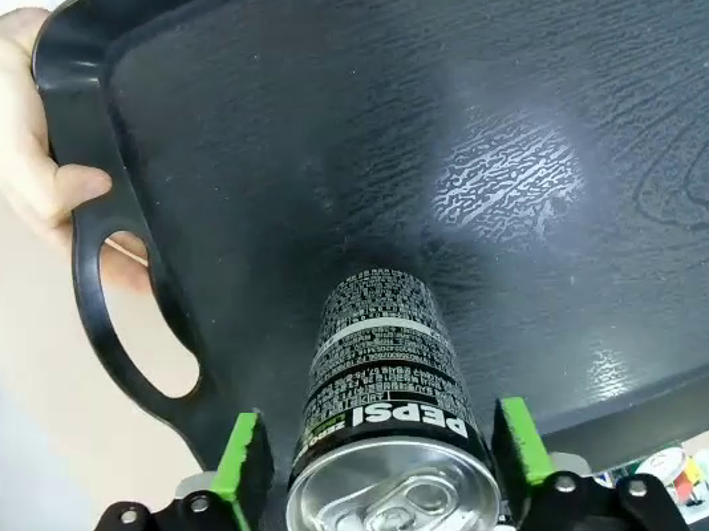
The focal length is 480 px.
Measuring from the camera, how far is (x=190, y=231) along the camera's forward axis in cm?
24.7

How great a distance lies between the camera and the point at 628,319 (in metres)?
0.247

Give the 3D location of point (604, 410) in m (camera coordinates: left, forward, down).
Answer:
(-0.158, 0.266, 0.090)

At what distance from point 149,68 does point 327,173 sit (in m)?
0.108

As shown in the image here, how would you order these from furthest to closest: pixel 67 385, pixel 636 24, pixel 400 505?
pixel 67 385, pixel 636 24, pixel 400 505

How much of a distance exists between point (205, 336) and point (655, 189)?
0.867 feet

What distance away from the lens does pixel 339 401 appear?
126 millimetres

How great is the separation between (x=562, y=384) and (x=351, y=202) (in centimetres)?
16.3

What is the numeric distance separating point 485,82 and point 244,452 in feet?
0.619

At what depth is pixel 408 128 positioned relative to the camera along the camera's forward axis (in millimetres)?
223

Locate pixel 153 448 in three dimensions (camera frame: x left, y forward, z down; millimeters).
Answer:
(238, 507, 214)

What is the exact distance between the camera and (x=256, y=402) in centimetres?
27.9

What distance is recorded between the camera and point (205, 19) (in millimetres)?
208

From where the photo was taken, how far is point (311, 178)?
23.4cm

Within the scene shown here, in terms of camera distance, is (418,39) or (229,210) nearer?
(418,39)

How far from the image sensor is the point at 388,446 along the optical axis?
0.104 metres

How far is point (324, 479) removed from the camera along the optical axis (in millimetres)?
108

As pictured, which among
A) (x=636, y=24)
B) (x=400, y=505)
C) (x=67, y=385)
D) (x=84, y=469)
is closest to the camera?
(x=400, y=505)

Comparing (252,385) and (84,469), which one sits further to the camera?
(84,469)

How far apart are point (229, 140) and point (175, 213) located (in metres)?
0.049

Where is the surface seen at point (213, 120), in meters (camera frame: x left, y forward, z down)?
(0.070, 0.227, -0.073)

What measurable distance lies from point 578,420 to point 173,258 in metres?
0.261

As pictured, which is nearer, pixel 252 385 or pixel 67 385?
pixel 252 385
